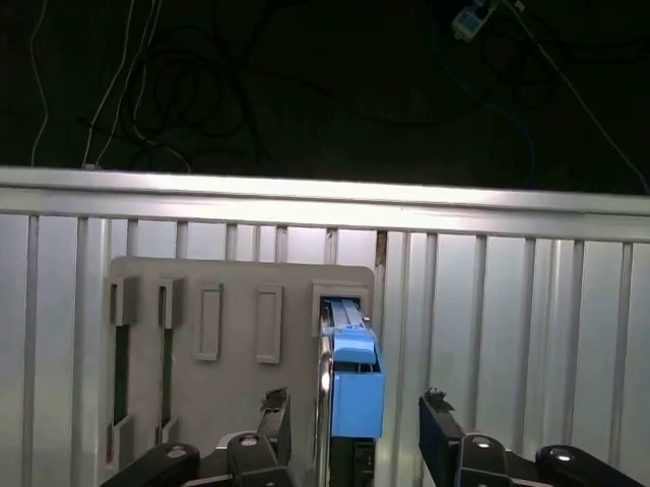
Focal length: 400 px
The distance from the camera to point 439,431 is 0.12 m.
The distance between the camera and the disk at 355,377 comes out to 0.16 m.
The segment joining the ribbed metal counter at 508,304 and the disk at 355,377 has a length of 0.21 m.
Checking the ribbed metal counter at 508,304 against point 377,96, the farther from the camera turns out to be point 377,96.
